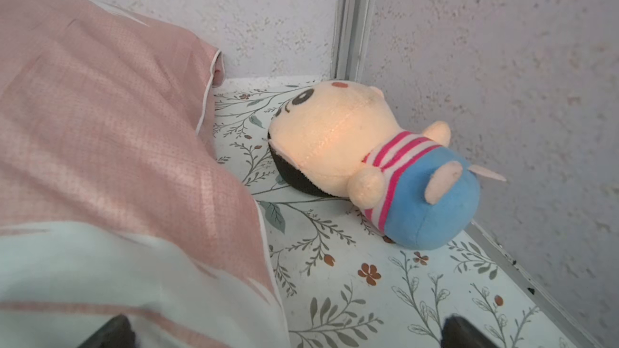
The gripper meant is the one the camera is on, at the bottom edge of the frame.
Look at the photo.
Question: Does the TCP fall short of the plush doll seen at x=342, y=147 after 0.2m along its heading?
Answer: nope

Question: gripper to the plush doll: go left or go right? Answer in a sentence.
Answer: Compared with the jaws, the plush doll is off to the right.

